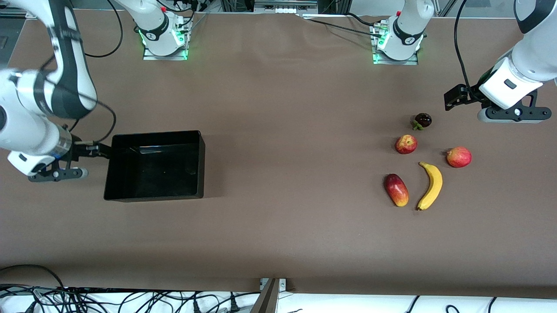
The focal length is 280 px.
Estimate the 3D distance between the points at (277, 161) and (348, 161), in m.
0.276
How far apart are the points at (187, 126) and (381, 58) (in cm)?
89.5
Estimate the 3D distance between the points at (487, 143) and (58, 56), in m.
1.407
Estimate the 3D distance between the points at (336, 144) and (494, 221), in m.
0.632
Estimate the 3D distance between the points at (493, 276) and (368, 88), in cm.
82.4
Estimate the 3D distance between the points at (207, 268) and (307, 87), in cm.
81.2
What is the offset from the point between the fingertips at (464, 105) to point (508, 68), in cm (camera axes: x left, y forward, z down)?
5.8, -20.9, -3.1
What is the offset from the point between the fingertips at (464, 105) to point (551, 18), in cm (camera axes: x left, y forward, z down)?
5.8, -28.9, -8.1
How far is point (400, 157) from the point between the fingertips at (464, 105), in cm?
41.3
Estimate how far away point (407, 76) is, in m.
1.228
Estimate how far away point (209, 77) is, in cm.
122.9
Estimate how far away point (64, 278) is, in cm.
96.8
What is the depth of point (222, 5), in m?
2.130
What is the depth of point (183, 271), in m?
0.975
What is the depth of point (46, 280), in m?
0.967
